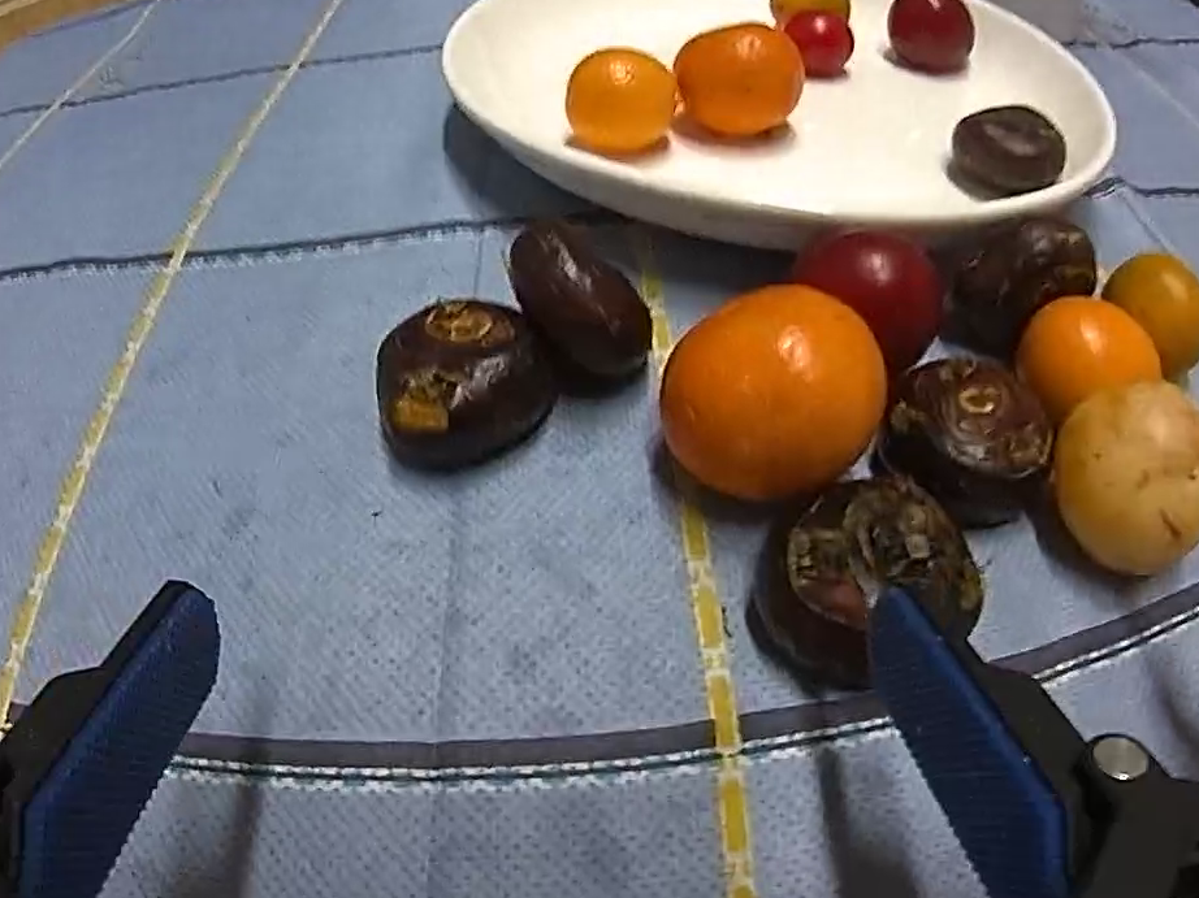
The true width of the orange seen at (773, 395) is 2 inches.
